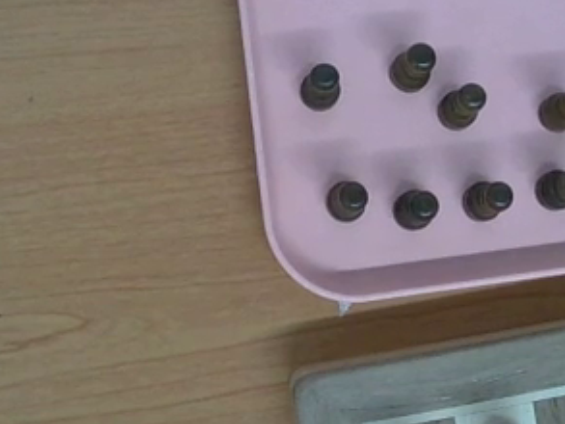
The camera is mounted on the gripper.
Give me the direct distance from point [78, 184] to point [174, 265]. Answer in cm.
About 4.8 cm, straight-line.
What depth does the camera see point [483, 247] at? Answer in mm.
I'd estimate 295 mm.
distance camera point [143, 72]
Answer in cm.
About 29.6 cm from the camera.
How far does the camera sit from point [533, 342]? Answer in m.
The depth is 0.270 m.
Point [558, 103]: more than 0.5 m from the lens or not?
nope
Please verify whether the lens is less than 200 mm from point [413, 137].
nope
